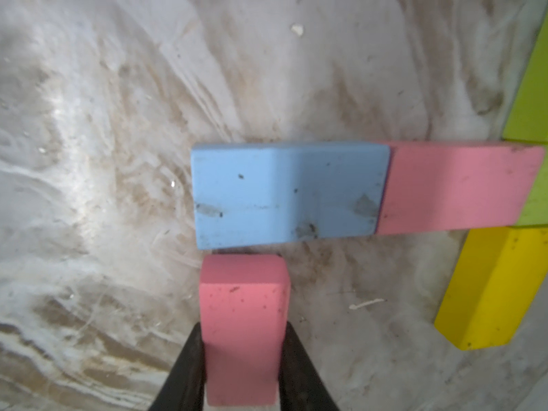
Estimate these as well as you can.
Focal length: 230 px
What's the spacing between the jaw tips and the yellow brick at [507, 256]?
112 millimeters
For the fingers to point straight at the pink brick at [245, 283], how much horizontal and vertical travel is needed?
0 millimeters left, then 34 millimeters up
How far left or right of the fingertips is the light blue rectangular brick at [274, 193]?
9 millimeters right
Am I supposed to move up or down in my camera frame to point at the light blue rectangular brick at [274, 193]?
up
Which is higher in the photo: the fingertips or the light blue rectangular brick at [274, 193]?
the light blue rectangular brick at [274, 193]
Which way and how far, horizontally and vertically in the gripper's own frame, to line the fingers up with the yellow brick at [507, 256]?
108 millimeters right, then 28 millimeters up
